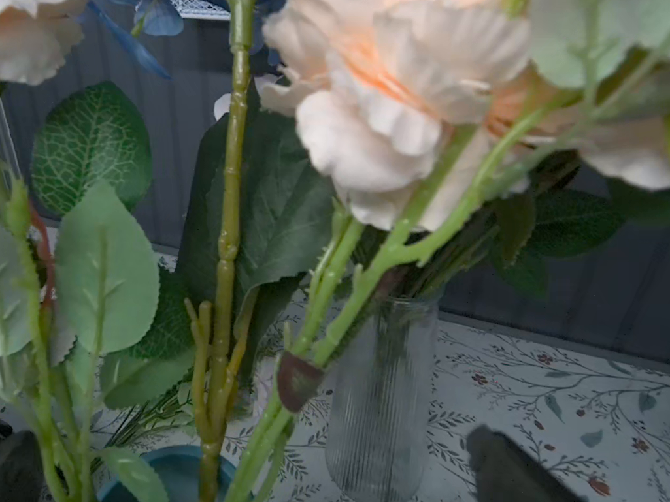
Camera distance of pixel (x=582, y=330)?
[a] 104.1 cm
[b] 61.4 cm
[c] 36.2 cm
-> b
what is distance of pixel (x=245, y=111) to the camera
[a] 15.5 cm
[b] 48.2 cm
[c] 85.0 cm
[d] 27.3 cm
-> a
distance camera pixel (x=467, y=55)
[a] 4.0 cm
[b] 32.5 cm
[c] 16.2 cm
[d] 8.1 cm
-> d
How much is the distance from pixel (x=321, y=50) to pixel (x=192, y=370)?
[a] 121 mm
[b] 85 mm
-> a
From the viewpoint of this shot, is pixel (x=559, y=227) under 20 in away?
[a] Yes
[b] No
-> a
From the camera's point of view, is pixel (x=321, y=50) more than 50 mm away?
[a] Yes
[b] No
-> a
